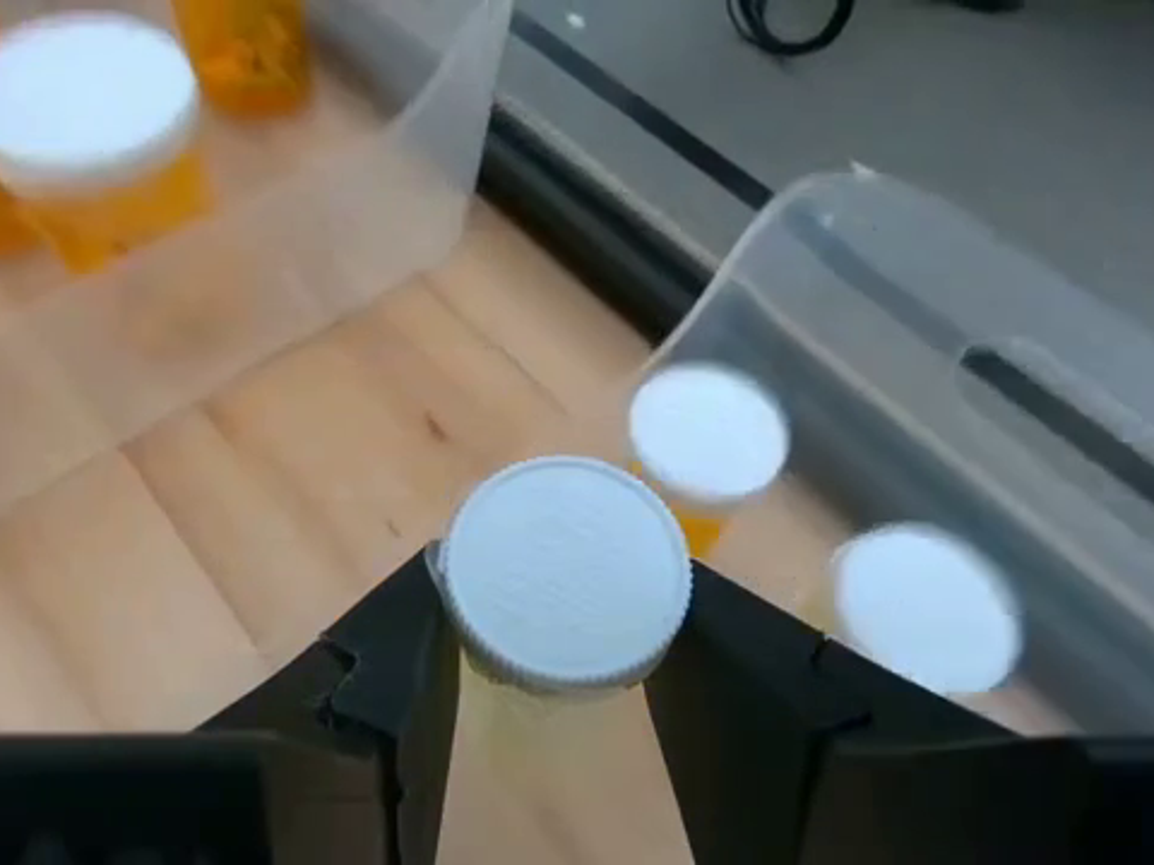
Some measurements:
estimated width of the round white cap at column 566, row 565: 26 mm
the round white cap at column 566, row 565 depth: 83 mm
